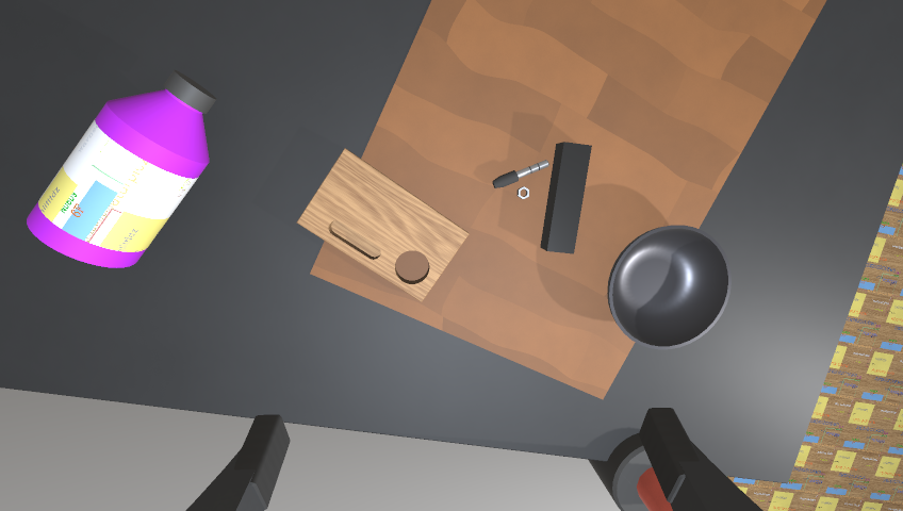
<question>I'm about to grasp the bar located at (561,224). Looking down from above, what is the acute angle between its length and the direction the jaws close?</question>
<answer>About 82 deg.</answer>
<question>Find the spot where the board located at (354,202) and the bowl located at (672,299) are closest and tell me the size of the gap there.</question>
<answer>About 12.8 cm.</answer>
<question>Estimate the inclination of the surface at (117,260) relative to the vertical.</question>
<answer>About 24 deg.</answer>
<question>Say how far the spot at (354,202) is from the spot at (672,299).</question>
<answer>About 30.7 cm.</answer>
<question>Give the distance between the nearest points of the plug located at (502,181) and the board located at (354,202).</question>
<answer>About 4.5 cm.</answer>
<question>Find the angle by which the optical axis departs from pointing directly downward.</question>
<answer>About 11 deg.</answer>
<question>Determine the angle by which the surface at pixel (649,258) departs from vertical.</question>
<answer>About 90 deg.</answer>
